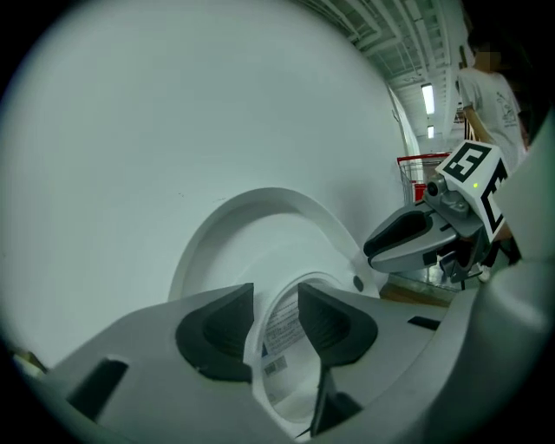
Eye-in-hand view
Depth check: is the surface at 276,316 in front of the surface at 264,159 from the camera's point of view?
(1) No (2) Yes
Answer: 2
Depth check: is the surface at 313,132 in front of the surface at 182,224 from the camera's point of view?
(1) Yes (2) No
Answer: 2
Depth check: is the surface at 288,317 in front of the surface at 298,108 from the camera's point of view?
(1) Yes (2) No
Answer: 1
how far apart the surface at 249,166 and the surface at 276,316
(1) 0.567 m (2) 0.263 m
Answer: 2
How far from the camera would you say the surface at 249,166 is?
(1) 0.129 m (2) 0.223 m
Answer: 2
